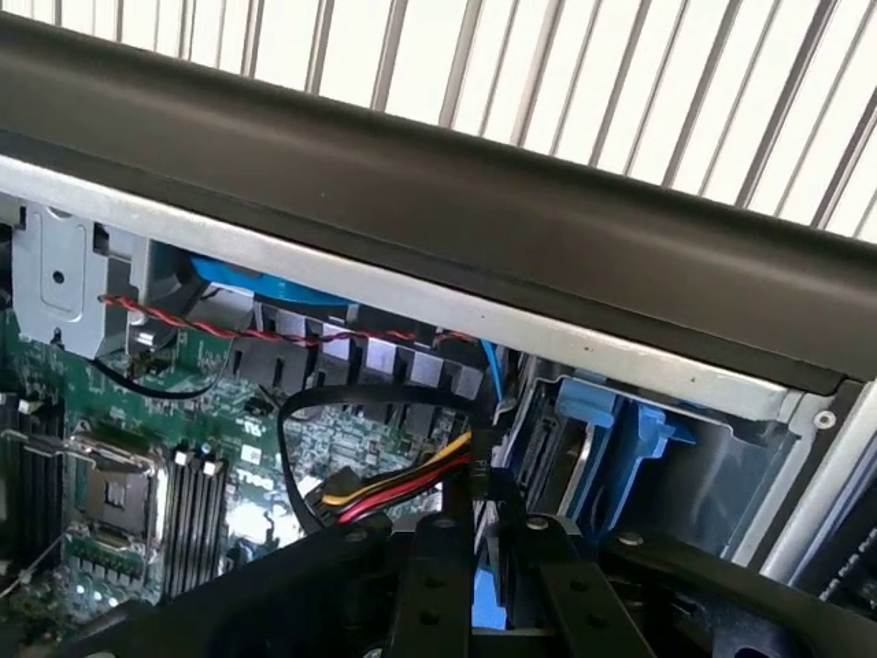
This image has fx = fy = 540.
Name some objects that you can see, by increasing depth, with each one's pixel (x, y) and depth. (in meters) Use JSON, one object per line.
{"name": "blue plastic latch", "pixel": [578, 399], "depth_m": 0.159}
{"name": "red twisted wire", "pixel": [125, 302], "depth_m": 0.171}
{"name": "blue plastic latch", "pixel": [217, 272], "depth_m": 0.173}
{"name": "blue plastic latch", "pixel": [646, 429], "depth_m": 0.179}
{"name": "blue plastic latch", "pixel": [587, 491], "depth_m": 0.214}
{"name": "black flat cable", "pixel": [472, 411], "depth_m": 0.229}
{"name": "black flat cable", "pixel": [106, 370], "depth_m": 0.330}
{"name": "green motherboard", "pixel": [232, 424], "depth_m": 0.354}

